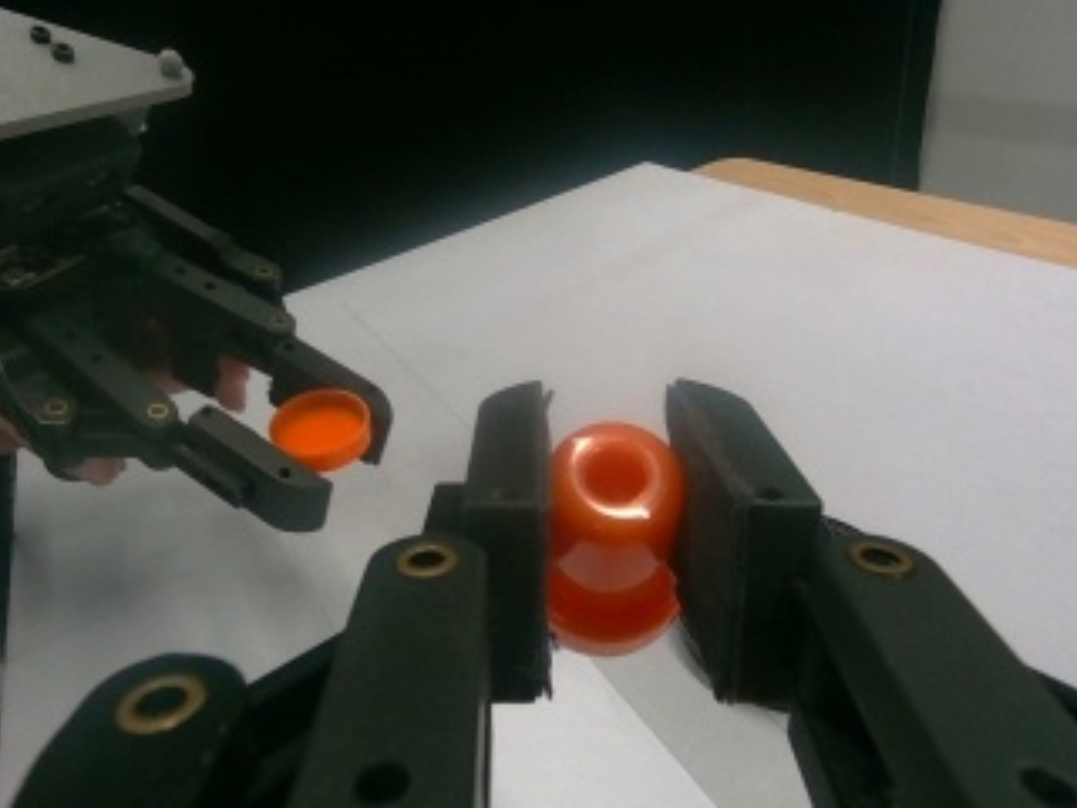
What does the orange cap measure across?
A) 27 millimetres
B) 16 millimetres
A) 27 millimetres
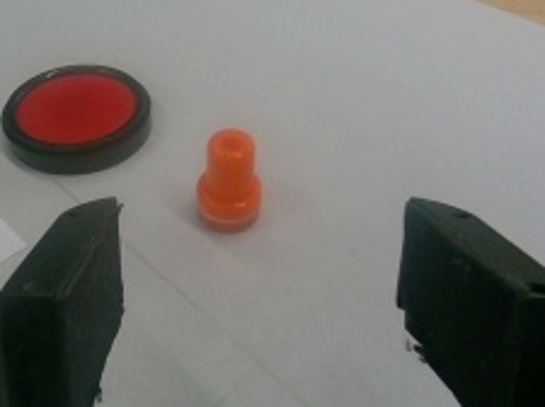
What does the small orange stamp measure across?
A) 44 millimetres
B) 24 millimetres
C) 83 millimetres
B) 24 millimetres
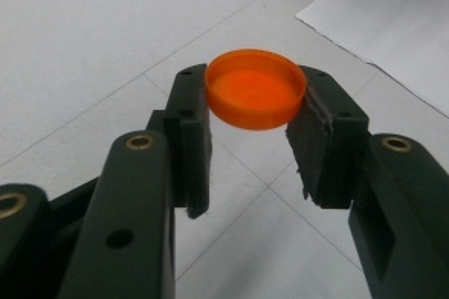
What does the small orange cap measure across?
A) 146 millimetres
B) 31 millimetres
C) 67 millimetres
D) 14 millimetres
B) 31 millimetres
